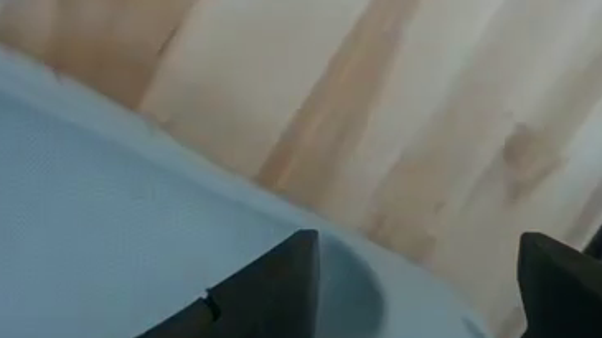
1. Along the line the hand is pointing, how far ahead of the fingertips does the grey slide lie?
2.2 centimetres
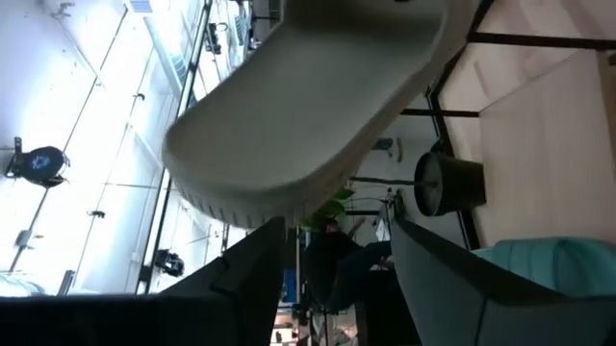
2. Along the line the hand is pointing, how far ahead of the fingertips does the skewed grey slide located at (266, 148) lie?
5.0 centimetres
